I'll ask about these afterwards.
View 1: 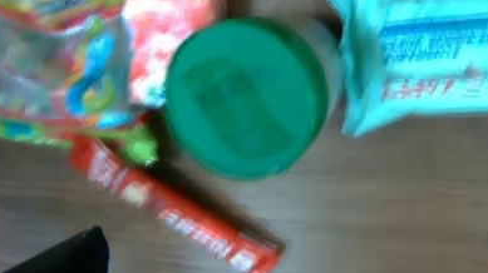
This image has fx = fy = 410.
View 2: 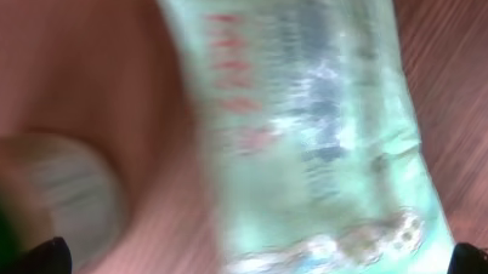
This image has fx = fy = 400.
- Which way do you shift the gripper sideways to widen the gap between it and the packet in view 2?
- Left
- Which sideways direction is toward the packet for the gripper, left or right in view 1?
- Right
